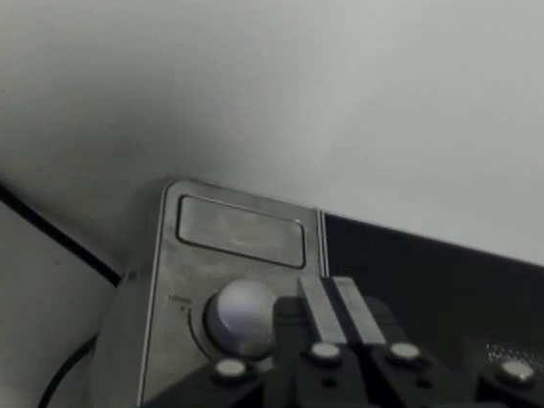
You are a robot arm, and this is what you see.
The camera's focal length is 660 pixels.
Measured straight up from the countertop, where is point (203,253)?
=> Relative to the countertop, the height of point (203,253) is 2.1 in.
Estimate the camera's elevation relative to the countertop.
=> The lens's height over the countertop is 8.7 in.
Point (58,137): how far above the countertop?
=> Point (58,137) is 0.0 in above the countertop.
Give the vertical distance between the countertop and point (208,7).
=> Point (208,7) is 0.0 in above the countertop.
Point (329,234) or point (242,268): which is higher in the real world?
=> The one that's higher is point (242,268).
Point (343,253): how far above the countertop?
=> Point (343,253) is 1.4 in above the countertop.
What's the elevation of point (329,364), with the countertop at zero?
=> Relative to the countertop, the height of point (329,364) is 6.5 in.
